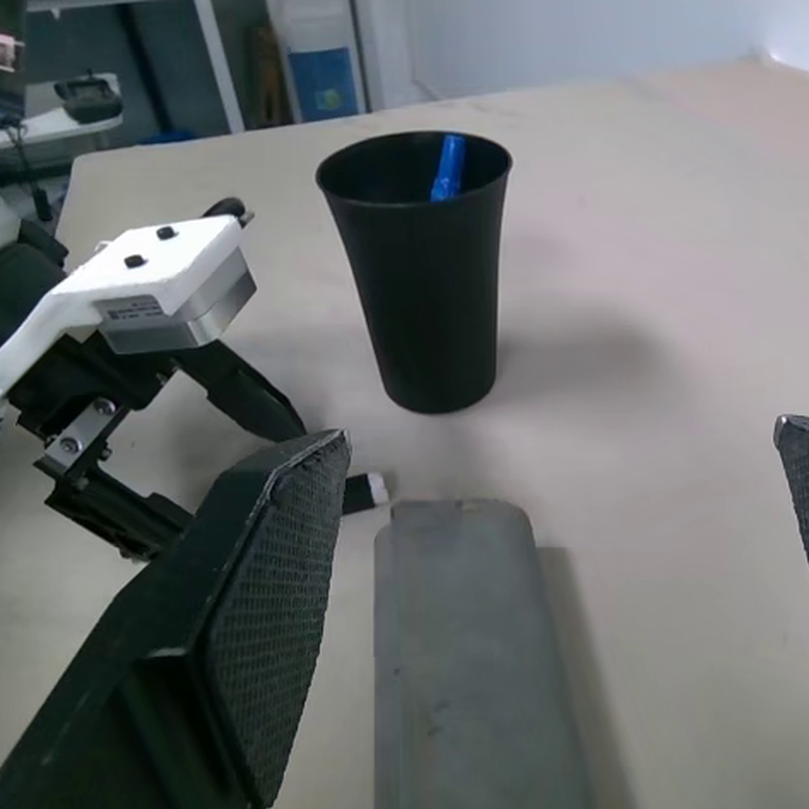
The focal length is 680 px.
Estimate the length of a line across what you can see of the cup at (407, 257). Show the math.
Actual span ≈ 12.8 cm
Edge pixels: (397, 404), (417, 131)
Apparent span = √((417 − 397)² + (404 − 131)²) = 274 px
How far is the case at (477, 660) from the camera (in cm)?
20.5
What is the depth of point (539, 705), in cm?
18.6
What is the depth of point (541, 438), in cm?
31.6
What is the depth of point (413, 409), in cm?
33.2
